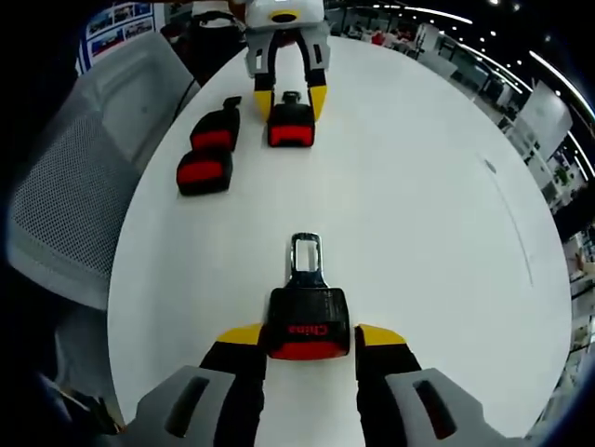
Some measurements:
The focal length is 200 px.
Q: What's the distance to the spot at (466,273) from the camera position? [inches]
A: Around 6.5 in.
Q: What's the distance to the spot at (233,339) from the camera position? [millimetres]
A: About 81 mm from the camera.
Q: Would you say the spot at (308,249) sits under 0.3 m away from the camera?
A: Yes.
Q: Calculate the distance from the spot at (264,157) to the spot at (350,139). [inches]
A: ~4.6 in
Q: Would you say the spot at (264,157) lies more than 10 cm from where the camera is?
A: Yes.
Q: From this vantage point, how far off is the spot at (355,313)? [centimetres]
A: 14.3 cm.
